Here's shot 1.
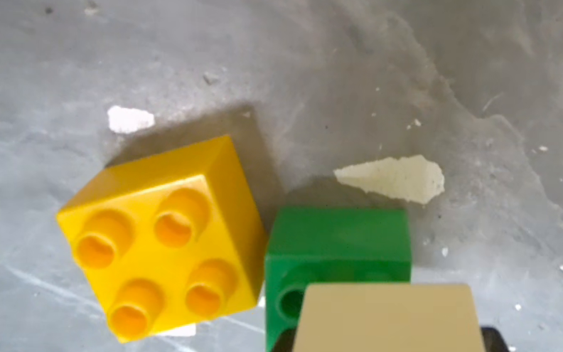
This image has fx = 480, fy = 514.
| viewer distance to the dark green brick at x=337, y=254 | 4.2 inches. |
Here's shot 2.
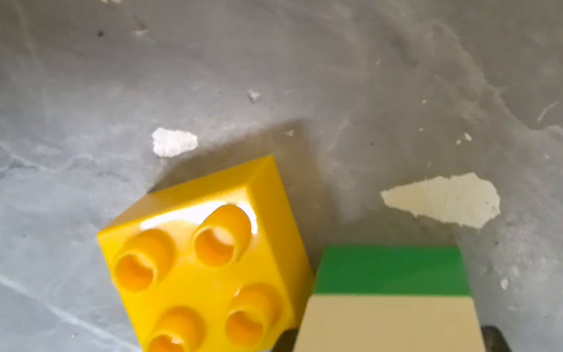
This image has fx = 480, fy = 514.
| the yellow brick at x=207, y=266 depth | 3.3 inches. |
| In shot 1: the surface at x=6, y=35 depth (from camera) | 4.6 inches. |
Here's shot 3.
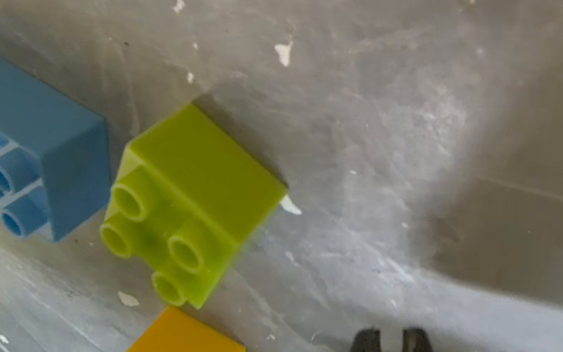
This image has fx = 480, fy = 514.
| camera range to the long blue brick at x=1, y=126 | 5.7 inches. |
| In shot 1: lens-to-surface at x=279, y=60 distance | 4.3 inches. |
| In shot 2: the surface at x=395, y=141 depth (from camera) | 3.7 inches. |
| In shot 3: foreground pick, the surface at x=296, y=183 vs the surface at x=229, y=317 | The surface at x=296, y=183. |
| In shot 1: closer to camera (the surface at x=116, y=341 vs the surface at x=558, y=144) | The surface at x=558, y=144. |
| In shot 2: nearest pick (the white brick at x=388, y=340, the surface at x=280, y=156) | The white brick at x=388, y=340. |
